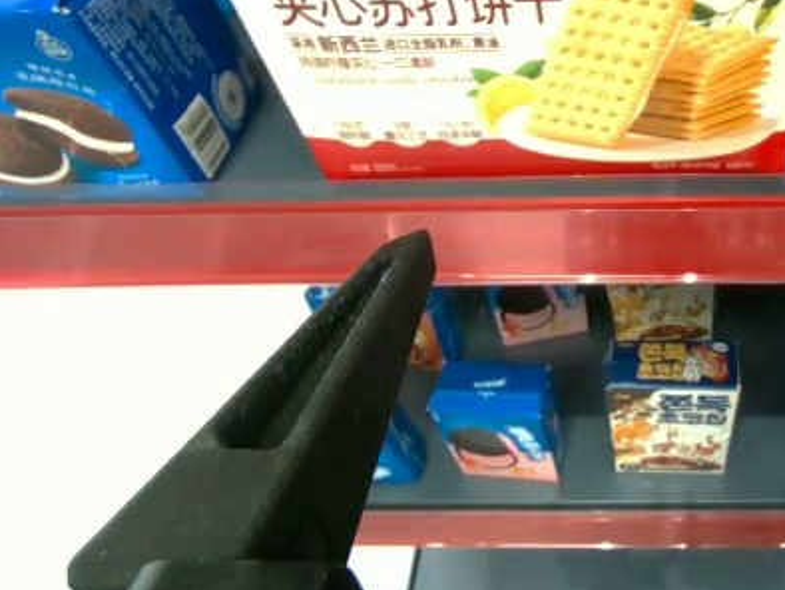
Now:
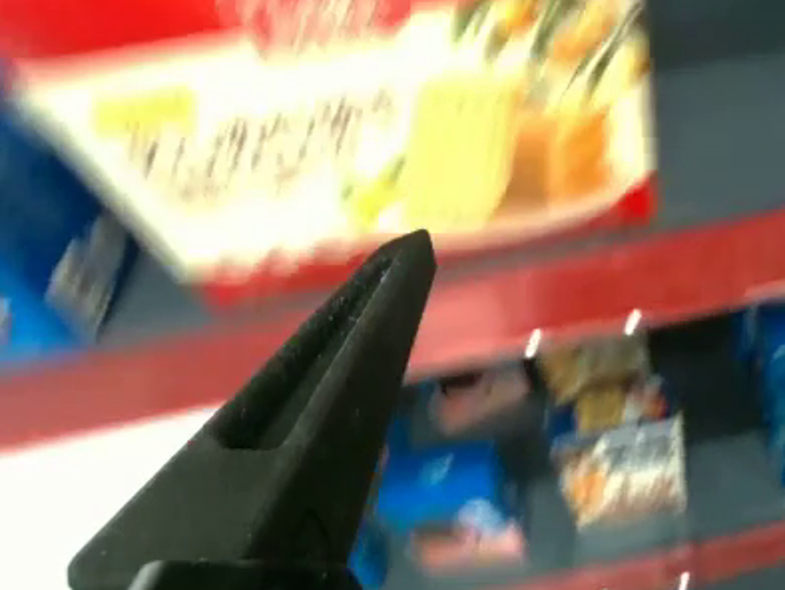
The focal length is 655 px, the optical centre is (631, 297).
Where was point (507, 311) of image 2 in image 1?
[609, 242]
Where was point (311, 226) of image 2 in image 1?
[435, 114]
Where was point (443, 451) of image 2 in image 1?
[496, 371]
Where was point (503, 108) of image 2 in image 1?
[661, 23]
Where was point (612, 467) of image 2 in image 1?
[660, 421]
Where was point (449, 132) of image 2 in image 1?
[597, 40]
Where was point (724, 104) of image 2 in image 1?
out of view
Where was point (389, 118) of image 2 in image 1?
[540, 13]
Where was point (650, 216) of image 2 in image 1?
[778, 172]
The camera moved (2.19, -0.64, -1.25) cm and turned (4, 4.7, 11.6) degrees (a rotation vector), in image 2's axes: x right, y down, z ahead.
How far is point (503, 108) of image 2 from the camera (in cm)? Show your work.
In image 1: (661, 23)
Lens distortion: small
With the camera's turn undone = (661, 23) rotated by (-4, -4.7, -11.6) degrees = (558, 79)
Shift in x = 558 - 503 = 55 px
Pixels from centre = 558 - 631 = -73 px
Depth = (focal length * move right - pixels from centre * move ahead) / shift = (655 * 2.19 - (-73) * (-1.25)) / 55 = (1434.45 - 91.25) / 55 = 1343.2 / 55 = 24.4 cm
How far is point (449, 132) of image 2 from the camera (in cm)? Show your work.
In image 1: (597, 40)
Lens distortion: small
With the camera's turn undone = (597, 40) rotated by (-4, -4.7, -11.6) degrees = (499, 106)
Shift in x = 499 - 449 = 50 px
Pixels from centre = 499 - 631 = -132 px
Depth = (focal length * move right - pixels from centre * move ahead) / shift = (655 * 2.19 - (-132) * (-1.25)) / 50 = (1434.45 - 165) / 50 = 1269.45 / 50 = 25.4 cm
